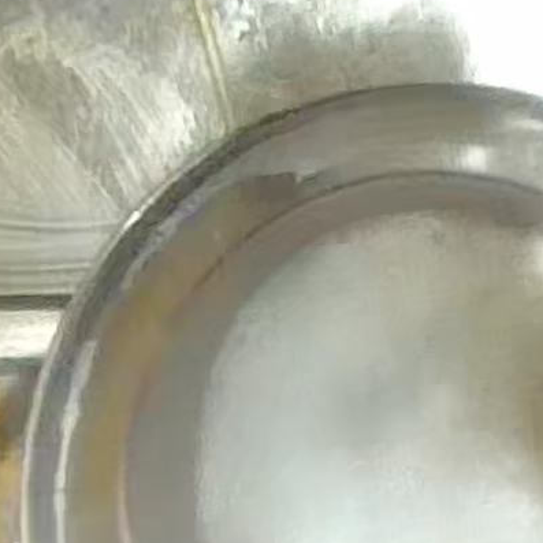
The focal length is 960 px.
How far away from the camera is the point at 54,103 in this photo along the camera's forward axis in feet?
1.839

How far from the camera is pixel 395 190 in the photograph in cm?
42.2

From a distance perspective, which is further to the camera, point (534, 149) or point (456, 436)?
point (456, 436)

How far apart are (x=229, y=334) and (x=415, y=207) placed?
0.338ft

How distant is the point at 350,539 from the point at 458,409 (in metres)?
0.079

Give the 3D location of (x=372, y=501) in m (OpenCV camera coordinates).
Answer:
(0.048, 0.108, 0.452)

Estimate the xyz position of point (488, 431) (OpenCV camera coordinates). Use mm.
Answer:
(102, 75, 443)

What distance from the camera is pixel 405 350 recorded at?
0.447 metres

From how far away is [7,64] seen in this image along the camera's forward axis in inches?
22.27

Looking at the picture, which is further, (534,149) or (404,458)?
(404,458)

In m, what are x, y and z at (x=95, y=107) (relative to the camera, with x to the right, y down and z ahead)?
(-0.097, -0.092, 0.554)

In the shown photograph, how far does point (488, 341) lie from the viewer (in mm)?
439

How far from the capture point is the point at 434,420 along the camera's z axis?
1.469ft

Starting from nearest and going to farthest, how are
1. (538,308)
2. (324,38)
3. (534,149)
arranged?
(534,149)
(538,308)
(324,38)

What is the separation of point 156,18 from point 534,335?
0.271 meters

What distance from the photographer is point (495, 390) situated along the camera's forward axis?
44.1cm

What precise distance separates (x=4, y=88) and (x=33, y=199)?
65mm

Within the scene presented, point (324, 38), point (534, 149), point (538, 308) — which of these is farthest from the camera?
point (324, 38)

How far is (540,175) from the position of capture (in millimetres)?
386

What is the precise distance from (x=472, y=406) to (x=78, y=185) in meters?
0.261

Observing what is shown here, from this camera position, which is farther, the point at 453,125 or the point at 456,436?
the point at 456,436

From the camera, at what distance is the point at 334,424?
45.4 centimetres

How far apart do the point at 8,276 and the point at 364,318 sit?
0.260 meters
